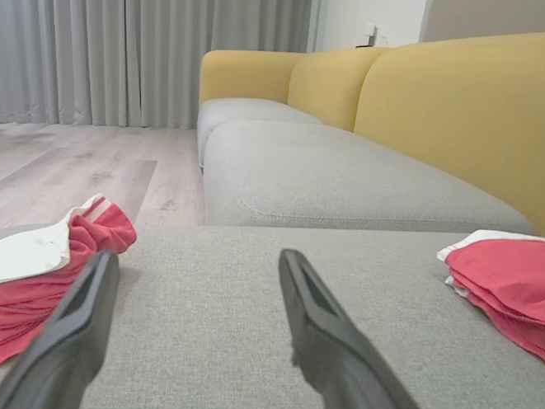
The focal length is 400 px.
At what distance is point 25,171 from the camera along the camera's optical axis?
193.2cm

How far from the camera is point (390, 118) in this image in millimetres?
1478

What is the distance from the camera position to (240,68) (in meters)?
2.83

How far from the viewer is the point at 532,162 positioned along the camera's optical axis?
88.4 cm

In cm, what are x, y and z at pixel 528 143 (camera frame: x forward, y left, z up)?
(90.2, -50.2, 12.0)

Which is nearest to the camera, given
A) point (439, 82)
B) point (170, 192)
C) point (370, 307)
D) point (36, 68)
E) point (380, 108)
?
point (370, 307)

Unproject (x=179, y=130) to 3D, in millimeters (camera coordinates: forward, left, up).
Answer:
(3518, 820, 652)

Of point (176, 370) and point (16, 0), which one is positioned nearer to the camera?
point (176, 370)

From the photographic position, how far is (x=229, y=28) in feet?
11.62

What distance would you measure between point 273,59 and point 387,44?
872 millimetres

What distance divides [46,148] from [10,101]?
1281mm

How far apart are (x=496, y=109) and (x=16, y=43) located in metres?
3.64

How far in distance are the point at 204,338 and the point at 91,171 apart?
2008 millimetres

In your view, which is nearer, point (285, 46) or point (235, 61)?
point (235, 61)

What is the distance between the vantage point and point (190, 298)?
32.4cm

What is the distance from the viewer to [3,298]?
23.9 centimetres

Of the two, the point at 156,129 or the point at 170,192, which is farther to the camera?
the point at 156,129

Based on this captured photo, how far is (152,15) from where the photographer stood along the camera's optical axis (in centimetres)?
336.9

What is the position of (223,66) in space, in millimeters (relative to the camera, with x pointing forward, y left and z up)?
(2824, 346, 948)

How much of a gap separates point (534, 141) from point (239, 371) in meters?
0.85

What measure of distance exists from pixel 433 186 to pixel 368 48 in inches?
46.82

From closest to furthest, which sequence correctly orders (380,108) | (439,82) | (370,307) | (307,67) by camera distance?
(370,307), (439,82), (380,108), (307,67)

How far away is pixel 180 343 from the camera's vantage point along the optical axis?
271 millimetres
